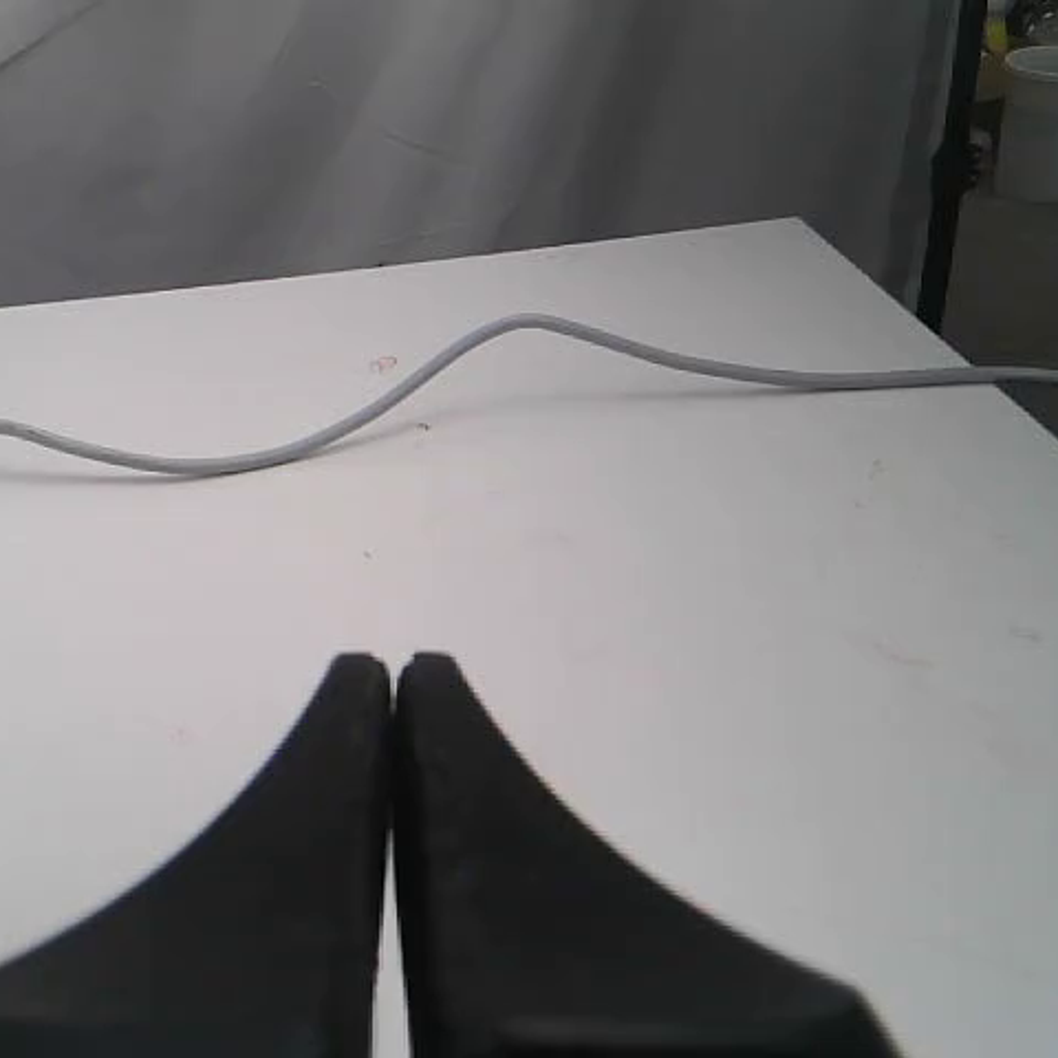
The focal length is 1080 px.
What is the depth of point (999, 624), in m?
0.381
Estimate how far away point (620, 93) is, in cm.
93.8
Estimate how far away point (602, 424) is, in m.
0.510
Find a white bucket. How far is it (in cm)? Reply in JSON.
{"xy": [1043, 133], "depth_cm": 264.7}
